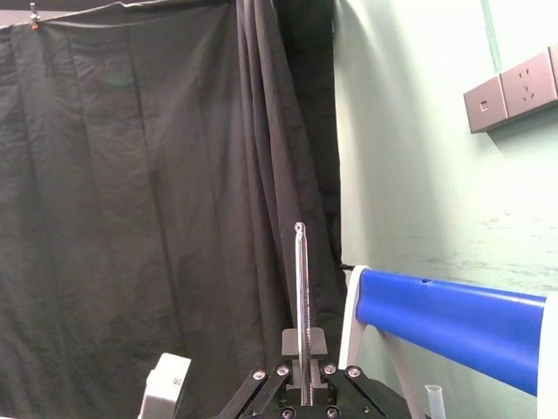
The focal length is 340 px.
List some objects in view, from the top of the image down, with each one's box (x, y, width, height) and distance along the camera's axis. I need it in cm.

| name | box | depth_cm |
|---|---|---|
| black curtain | [0, 0, 344, 419] | 114.6 |
| black curtain | [275, 0, 68, 266] | 118.8 |
| metal clip | [30, 3, 10, 27] | 115.4 |
| grey wall socket | [500, 49, 58, 69] | 57.1 |
| grey wall socket | [464, 76, 44, 58] | 65.6 |
| white plastic device | [138, 353, 53, 66] | 23.6 |
| clear plastic tube | [425, 385, 21, 34] | 40.9 |

